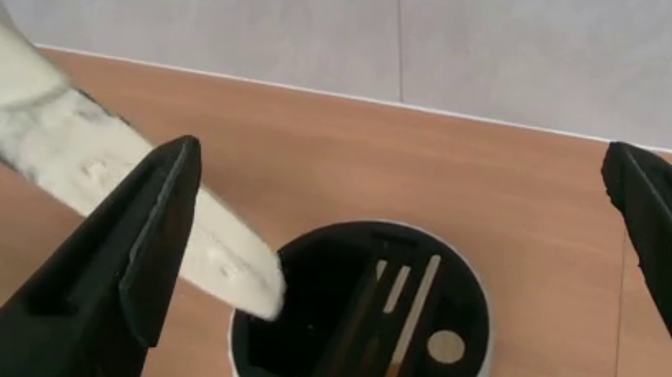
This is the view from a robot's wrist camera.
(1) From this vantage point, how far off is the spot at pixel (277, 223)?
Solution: The camera is 26.9 in from the spot at pixel (277, 223).
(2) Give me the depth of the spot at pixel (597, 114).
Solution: Depth: 25.8 in.
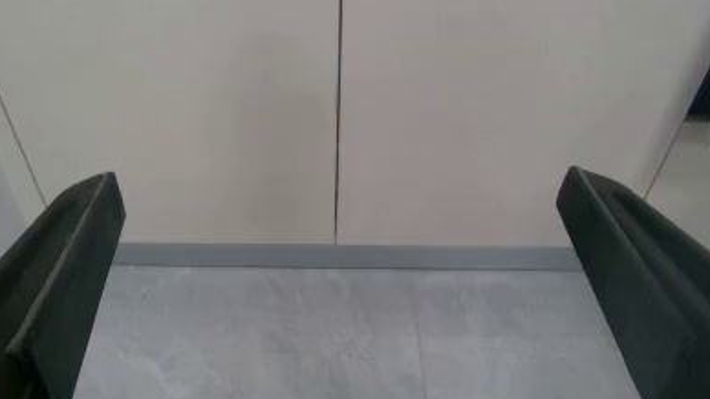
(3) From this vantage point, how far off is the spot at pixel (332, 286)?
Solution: The camera is 39.4 in from the spot at pixel (332, 286).
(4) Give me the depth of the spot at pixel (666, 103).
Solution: Depth: 28.6 in.
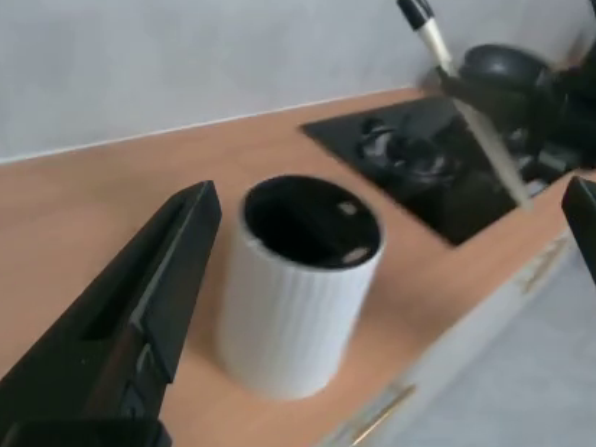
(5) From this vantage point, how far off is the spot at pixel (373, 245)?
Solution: The camera is 17.0 in from the spot at pixel (373, 245).
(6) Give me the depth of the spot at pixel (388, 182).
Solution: Depth: 34.4 in.
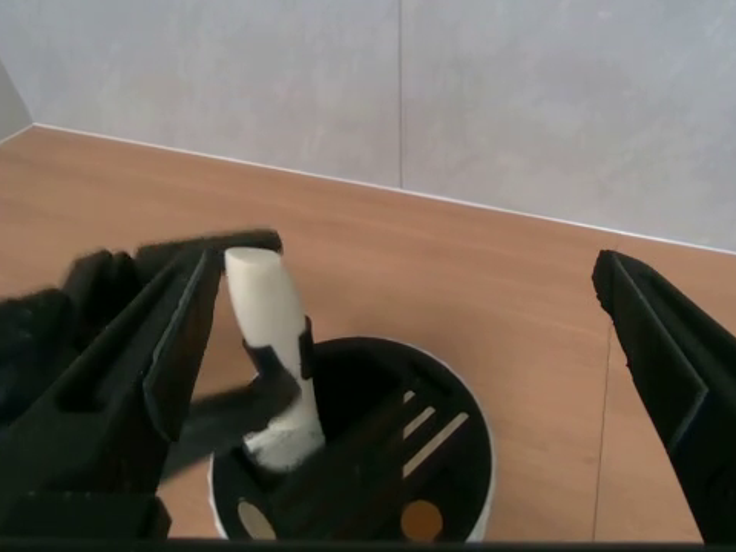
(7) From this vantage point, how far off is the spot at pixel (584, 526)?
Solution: The camera is 16.6 in from the spot at pixel (584, 526).
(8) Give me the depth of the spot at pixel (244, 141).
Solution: Depth: 32.7 in.
